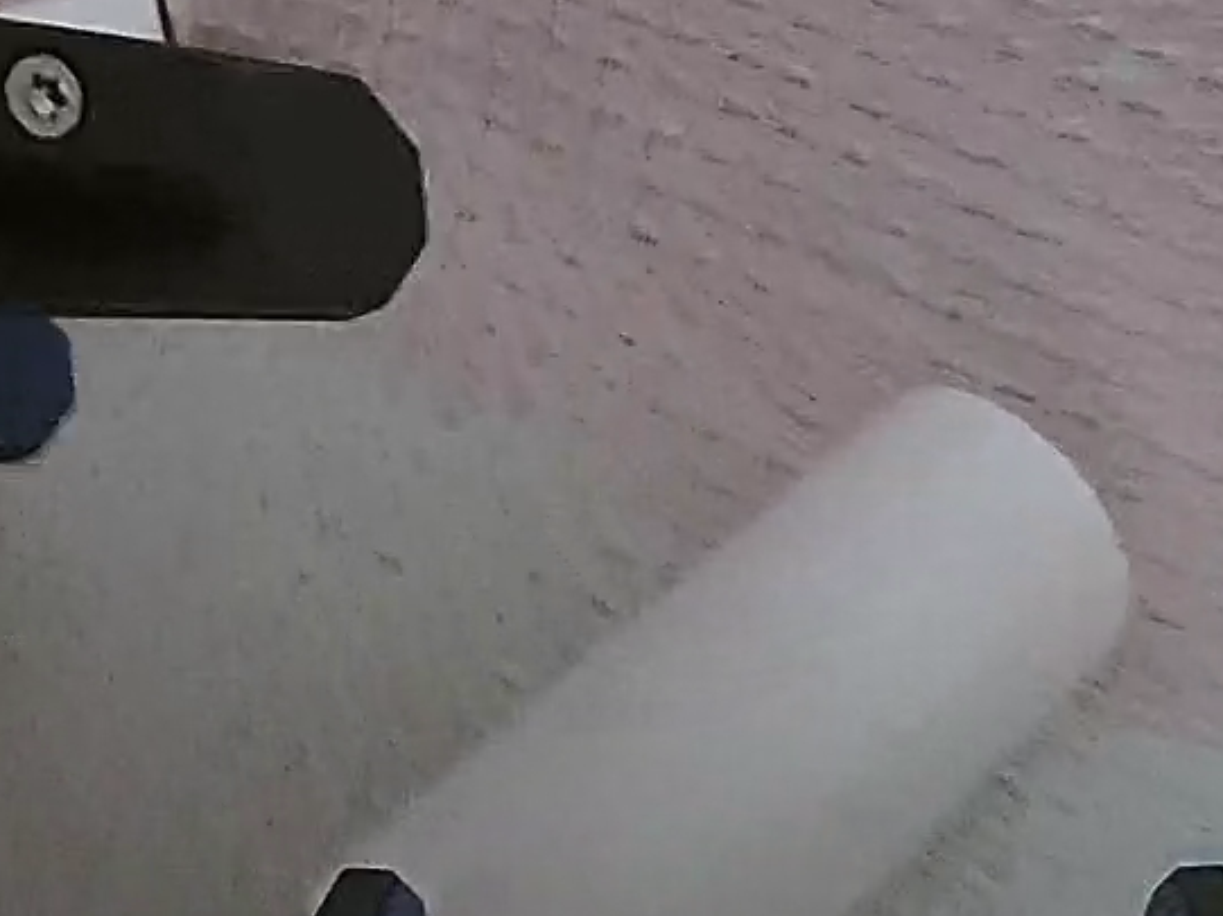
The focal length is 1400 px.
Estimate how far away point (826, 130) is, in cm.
20.7
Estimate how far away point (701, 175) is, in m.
0.210
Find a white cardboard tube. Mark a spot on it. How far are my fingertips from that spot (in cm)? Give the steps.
Where the fingertips would meet: at (774, 911), depth ≈ 12.9 cm
White cardboard tube: at (631, 860), depth ≈ 13.4 cm
Ahead = object depth − fingertip depth = 13.4 − 12.9 = 0.5 cm
Right of the fingertips ≈ -1.4 cm
Down from the fingertips ≈ -0.4 cm
Distance = √(ahead² + right² + down²) = √(0.5² + (-1.4)² + (-0.4)²) = 1.5 cm
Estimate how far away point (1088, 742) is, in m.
0.189
